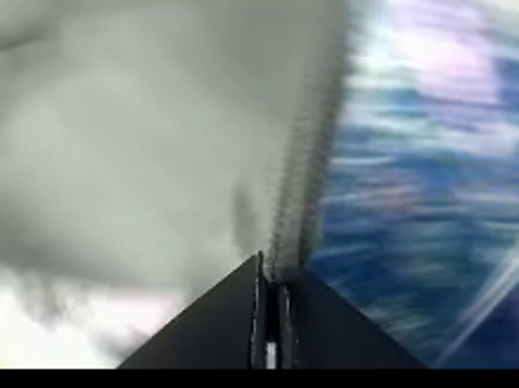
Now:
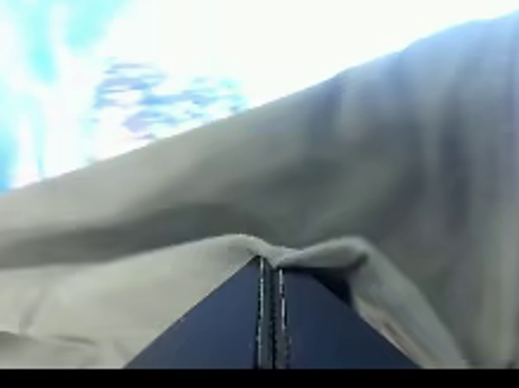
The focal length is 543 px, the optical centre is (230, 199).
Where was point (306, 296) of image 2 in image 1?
on the gripper
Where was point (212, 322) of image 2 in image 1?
on the gripper
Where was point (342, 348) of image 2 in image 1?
on the gripper
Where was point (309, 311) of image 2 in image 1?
on the gripper
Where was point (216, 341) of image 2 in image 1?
on the gripper
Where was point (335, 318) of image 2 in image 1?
on the gripper
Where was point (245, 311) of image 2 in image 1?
on the gripper
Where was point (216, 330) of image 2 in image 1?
on the gripper
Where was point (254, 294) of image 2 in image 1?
on the gripper
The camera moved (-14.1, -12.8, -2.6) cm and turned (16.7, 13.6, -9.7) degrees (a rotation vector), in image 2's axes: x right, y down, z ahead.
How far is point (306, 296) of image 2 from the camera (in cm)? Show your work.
Same point in image 1: it moves with the camera, so can't triangulate
Estimated depth: about 13.9 cm
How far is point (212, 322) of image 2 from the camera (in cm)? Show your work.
Same point in image 1: it moves with the camera, so can't triangulate
Estimated depth: about 12.1 cm
